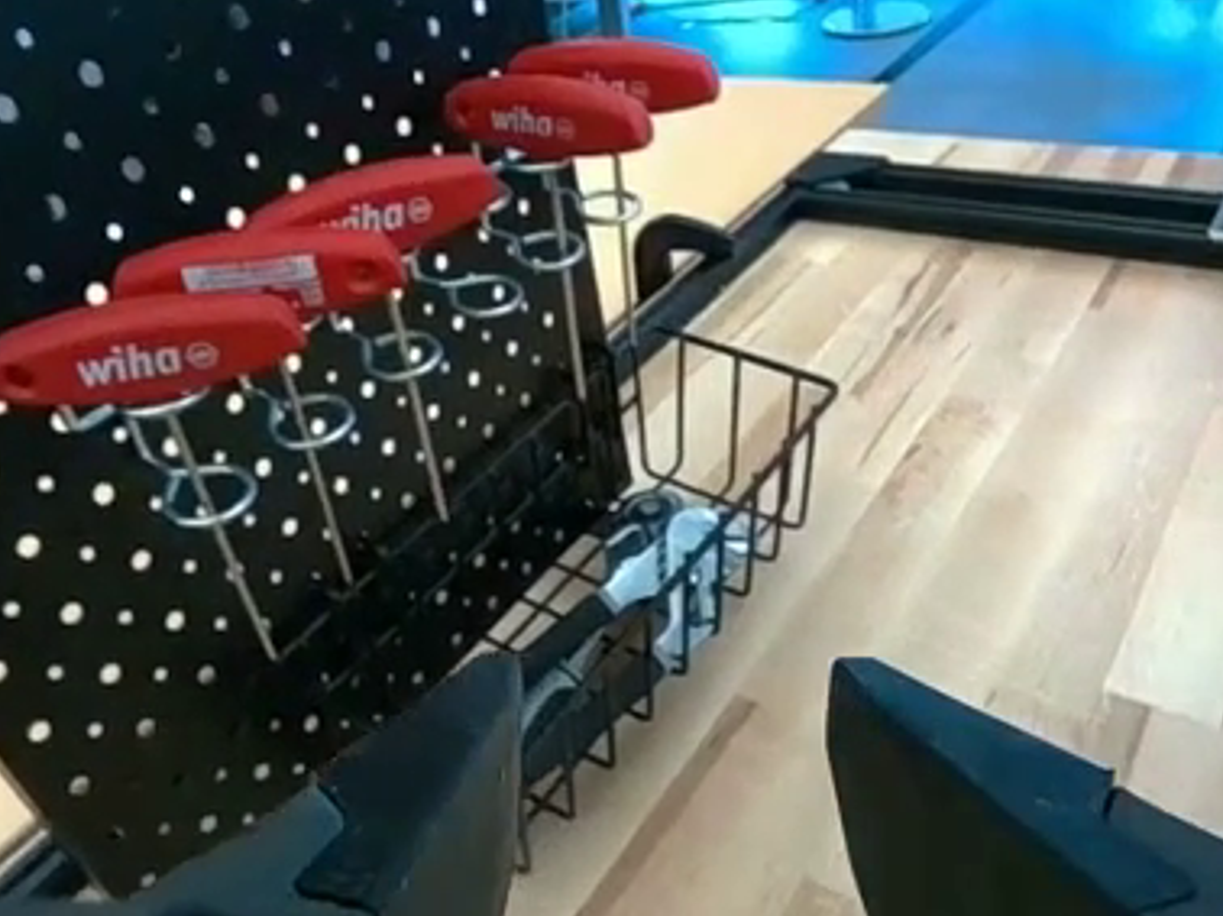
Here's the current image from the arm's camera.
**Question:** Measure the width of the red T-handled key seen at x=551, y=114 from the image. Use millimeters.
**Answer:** Best guess: 26 millimeters.

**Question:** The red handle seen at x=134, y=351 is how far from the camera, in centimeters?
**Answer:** About 25.5 centimeters from the camera.

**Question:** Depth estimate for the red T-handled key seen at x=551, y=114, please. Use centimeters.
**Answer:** 34.5 centimeters, roughly.

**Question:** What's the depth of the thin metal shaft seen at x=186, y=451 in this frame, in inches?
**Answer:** Somewhere near 12.1 inches.

